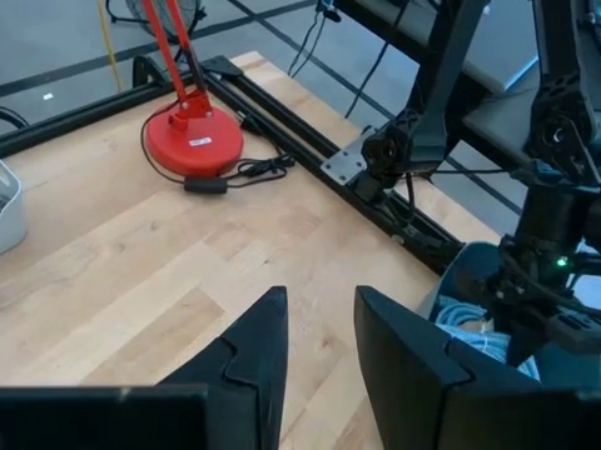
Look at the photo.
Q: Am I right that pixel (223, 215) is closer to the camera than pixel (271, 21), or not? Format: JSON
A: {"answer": true}
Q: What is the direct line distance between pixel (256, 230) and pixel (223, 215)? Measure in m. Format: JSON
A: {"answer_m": 0.05}
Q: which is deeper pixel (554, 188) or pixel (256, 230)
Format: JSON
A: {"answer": "pixel (256, 230)"}
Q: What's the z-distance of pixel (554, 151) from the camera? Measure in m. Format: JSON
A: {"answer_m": 0.38}
